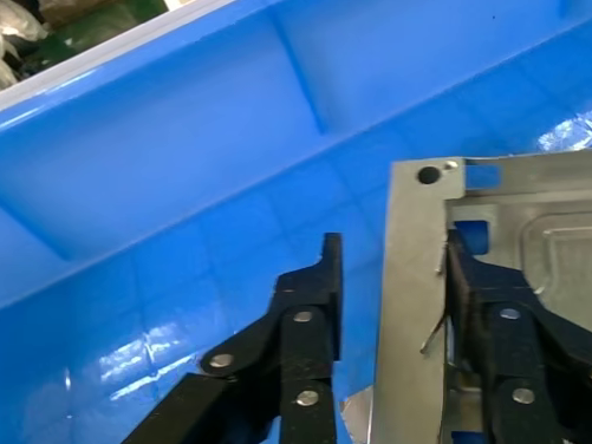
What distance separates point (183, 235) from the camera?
1.010 ft

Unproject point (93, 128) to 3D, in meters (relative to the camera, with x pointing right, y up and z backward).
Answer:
(-0.096, 0.045, -0.263)

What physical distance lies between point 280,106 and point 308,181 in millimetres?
45

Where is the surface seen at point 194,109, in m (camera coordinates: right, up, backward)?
(-0.050, 0.057, -0.271)

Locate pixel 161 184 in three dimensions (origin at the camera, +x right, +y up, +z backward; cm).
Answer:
(-7.3, 2.0, -29.7)

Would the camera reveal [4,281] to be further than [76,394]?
Yes

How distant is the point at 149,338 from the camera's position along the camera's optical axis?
0.269m

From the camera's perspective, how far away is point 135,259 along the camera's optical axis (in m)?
0.310

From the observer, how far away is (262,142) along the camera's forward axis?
0.975 feet

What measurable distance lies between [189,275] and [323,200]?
8.3 cm

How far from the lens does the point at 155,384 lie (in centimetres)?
25.0

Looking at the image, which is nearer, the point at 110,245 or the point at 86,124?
the point at 86,124

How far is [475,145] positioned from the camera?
0.275 metres

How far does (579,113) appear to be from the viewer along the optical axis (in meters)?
0.263

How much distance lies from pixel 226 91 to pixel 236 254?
0.085 metres

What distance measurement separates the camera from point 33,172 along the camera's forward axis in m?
0.271

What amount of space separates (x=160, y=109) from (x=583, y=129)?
218 millimetres

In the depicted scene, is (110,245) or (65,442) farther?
(110,245)

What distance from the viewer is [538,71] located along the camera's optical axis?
294mm

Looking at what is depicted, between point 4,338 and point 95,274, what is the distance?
0.059 meters

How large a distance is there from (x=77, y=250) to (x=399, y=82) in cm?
21.1
